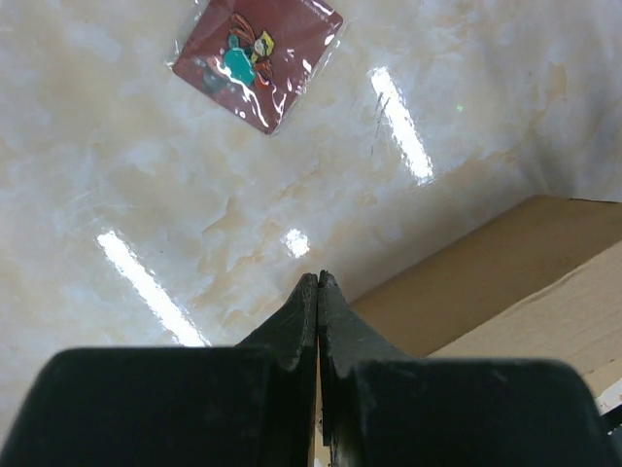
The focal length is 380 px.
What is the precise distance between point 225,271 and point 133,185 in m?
0.07

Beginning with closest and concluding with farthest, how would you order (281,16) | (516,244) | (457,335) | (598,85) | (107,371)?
1. (107,371)
2. (457,335)
3. (281,16)
4. (516,244)
5. (598,85)

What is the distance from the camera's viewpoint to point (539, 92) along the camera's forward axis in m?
0.23

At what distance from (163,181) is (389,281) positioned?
0.15 m

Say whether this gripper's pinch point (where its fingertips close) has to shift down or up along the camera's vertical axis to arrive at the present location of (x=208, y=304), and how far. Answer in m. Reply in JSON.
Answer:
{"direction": "down", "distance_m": 0.023}

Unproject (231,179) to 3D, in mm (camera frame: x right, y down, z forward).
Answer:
(-47, -31, 213)

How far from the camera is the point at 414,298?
0.21m

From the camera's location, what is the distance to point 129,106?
19.4cm

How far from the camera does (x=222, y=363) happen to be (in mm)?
34

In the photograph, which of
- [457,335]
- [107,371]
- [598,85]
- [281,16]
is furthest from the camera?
[598,85]

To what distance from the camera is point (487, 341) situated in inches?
6.23

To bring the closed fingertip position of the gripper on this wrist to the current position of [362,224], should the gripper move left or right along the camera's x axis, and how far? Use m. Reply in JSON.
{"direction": "right", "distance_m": 0.027}

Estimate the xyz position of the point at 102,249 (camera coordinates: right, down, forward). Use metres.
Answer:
(-0.120, 0.009, 0.212)

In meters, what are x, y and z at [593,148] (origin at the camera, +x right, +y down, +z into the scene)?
(0.181, -0.056, 0.246)

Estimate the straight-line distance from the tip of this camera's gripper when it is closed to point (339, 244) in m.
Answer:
0.09

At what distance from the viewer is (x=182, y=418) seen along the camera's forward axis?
3.1 cm

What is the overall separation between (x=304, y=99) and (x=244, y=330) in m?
0.14

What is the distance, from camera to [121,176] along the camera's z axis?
20.3 cm

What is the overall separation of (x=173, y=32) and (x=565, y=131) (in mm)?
238

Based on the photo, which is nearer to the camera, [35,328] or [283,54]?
[283,54]

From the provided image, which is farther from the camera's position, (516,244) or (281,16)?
(516,244)

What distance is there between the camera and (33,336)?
21.9 cm

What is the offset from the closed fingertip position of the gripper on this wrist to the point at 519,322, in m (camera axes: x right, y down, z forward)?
(0.086, 0.018, 0.011)

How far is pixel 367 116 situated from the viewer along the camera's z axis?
215mm

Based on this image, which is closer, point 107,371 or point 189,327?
point 107,371

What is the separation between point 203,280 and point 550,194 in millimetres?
230
